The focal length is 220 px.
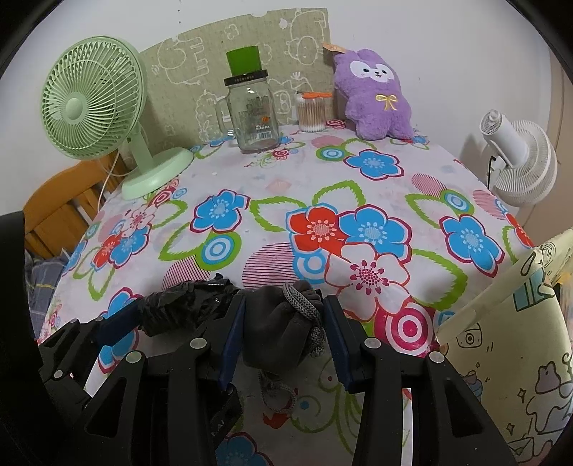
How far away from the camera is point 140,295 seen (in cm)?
18.5

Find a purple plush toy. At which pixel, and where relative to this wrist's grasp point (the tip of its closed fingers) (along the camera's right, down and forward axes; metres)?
[376, 97], offset (0.158, -0.294, 0.166)

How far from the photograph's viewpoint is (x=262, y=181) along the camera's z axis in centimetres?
28.2

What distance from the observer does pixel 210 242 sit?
0.718ft

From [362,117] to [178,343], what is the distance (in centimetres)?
41.1

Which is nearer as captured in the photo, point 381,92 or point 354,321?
point 354,321

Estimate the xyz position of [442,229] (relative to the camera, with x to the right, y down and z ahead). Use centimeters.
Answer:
(16.0, -1.6, 18.2)

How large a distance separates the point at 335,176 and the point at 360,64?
26.5cm

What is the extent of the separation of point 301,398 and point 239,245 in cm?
14.5

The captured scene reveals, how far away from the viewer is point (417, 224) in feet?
0.628

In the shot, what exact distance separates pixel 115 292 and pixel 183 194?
0.567ft

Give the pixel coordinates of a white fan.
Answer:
(519, 161)

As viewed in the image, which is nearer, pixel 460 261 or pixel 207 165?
pixel 460 261

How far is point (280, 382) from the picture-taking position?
121 millimetres

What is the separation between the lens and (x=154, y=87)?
1.091 feet

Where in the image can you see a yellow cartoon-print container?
(501,341)

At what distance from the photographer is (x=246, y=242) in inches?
8.28

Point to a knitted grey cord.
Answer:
(304, 305)

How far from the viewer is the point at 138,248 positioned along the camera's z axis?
23.5cm

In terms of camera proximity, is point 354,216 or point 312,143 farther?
point 312,143

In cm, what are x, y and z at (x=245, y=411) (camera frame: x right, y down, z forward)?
(-2.5, 10.5, 11.0)
